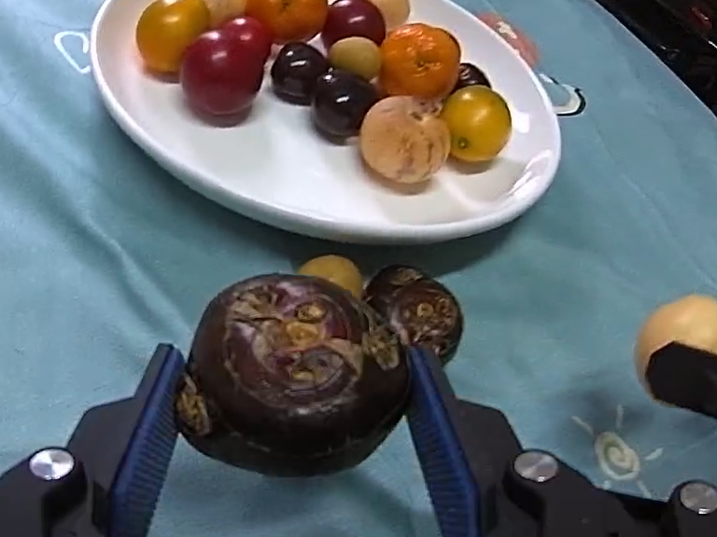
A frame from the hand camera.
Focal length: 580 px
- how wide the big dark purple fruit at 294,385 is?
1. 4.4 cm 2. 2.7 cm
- 1
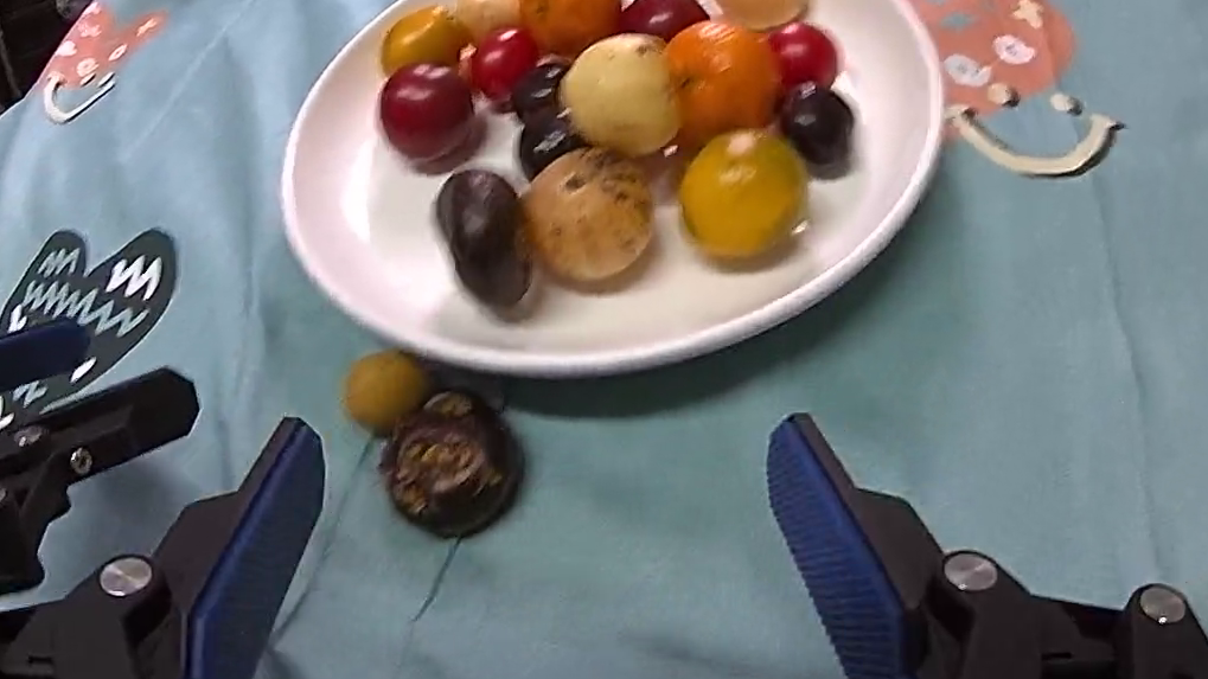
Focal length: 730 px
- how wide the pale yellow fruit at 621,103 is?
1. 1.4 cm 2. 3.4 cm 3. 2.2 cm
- 2
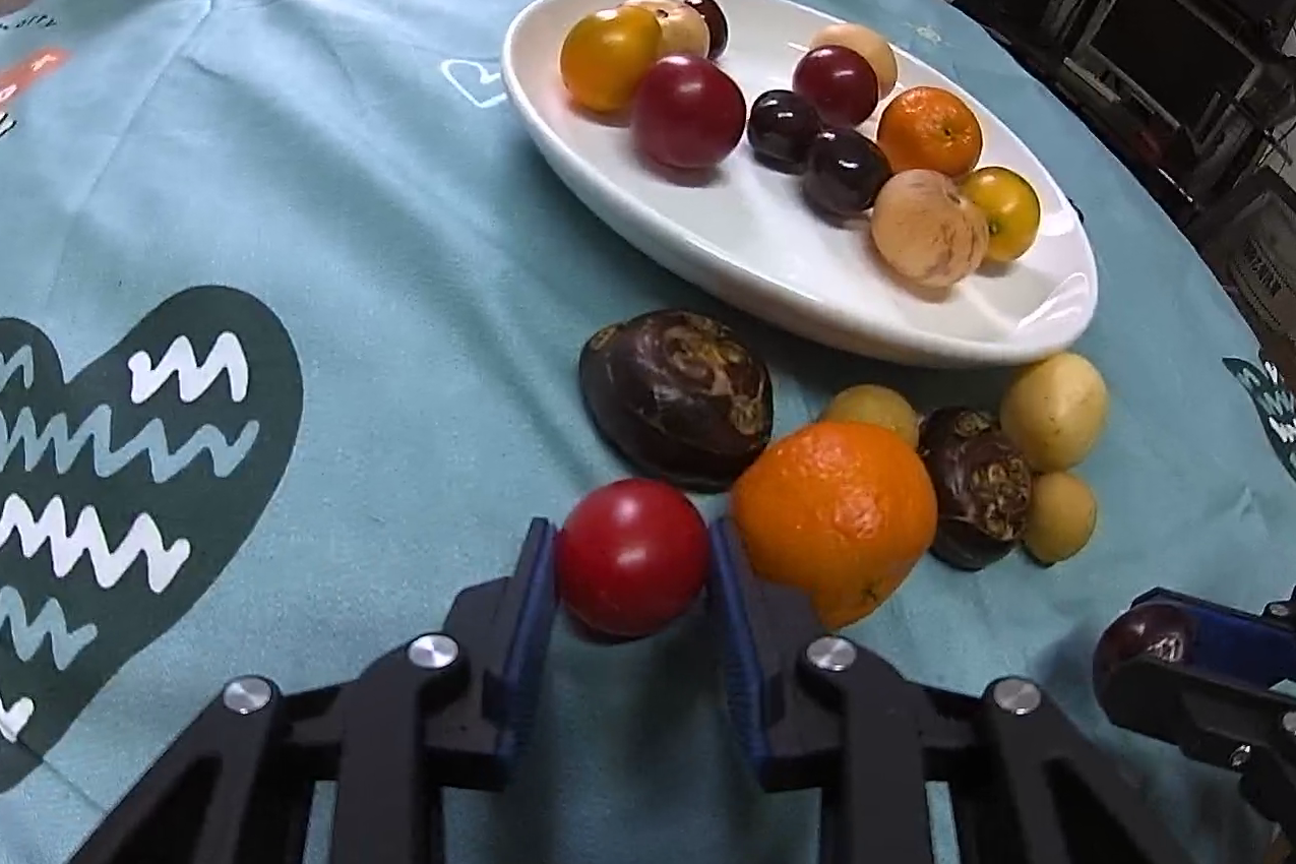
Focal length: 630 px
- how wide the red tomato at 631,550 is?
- 2.8 cm
